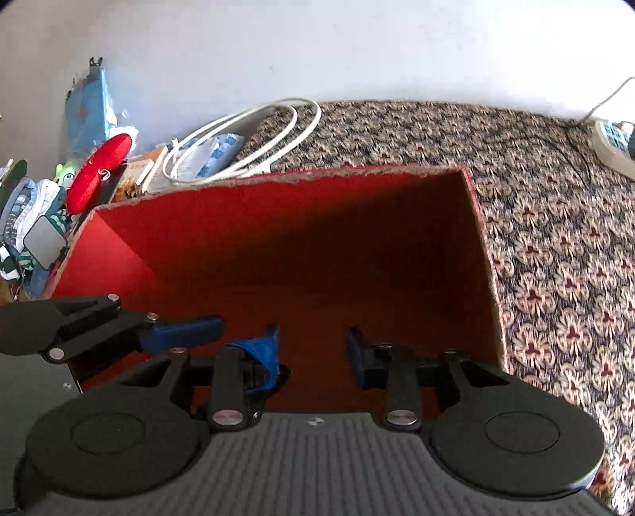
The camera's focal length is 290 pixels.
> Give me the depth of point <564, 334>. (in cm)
~17.8 cm.
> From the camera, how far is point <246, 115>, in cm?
~51.9 cm.
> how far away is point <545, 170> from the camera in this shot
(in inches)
~10.9 in.
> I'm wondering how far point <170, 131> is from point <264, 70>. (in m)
~0.300 m.
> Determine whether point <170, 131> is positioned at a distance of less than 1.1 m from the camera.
Yep.
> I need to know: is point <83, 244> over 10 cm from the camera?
Yep.
